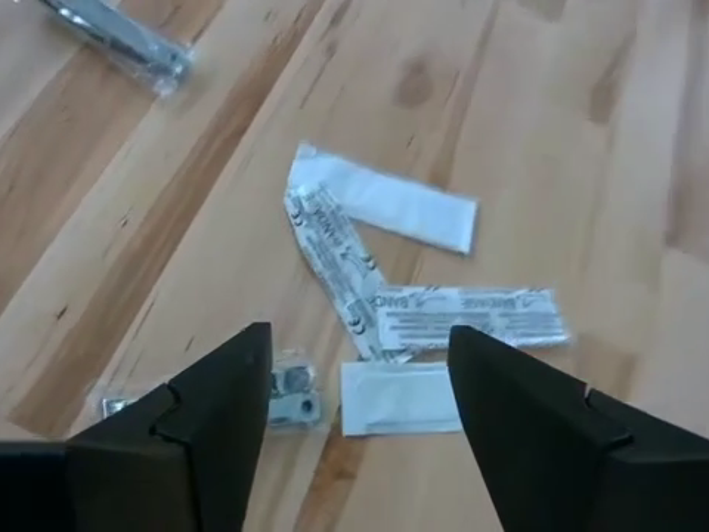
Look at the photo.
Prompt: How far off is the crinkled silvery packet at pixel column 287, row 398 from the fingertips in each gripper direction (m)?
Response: 0.023 meters to the left, 0.054 meters down, 0.059 meters forward

